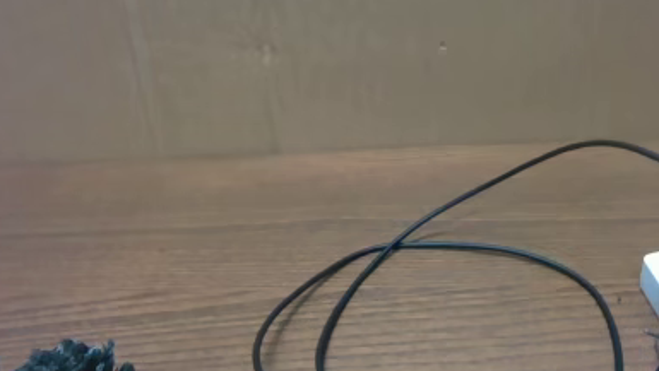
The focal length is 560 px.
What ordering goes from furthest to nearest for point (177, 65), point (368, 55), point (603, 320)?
point (177, 65), point (368, 55), point (603, 320)

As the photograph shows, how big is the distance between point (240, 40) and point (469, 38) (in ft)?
0.810

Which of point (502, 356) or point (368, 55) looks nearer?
point (502, 356)

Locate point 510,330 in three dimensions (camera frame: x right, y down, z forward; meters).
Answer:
(0.119, 0.095, 0.355)

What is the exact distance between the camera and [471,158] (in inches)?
23.16

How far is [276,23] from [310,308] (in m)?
0.328

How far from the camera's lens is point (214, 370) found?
36.2 centimetres

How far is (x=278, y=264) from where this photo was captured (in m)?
0.456

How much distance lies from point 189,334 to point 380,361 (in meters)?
0.137

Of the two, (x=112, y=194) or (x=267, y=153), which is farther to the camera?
(x=267, y=153)

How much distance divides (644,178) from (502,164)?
13.6 cm

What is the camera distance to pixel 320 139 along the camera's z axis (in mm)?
650

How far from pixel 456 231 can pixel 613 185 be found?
6.61 inches

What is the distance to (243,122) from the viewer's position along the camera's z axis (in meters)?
0.655

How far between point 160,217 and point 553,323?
14.67 inches

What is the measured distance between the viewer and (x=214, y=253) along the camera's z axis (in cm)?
48.4

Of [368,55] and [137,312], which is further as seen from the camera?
[368,55]

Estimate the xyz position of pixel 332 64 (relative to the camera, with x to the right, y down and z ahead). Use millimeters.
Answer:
(5, -133, 607)

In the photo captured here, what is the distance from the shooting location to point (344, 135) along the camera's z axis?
64.3 centimetres

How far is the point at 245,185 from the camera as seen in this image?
0.594m

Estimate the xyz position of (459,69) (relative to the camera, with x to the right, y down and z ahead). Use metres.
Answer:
(0.141, -0.126, 0.586)

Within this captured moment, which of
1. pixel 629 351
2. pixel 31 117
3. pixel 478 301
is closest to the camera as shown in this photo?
pixel 629 351

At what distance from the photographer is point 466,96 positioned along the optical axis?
0.598m
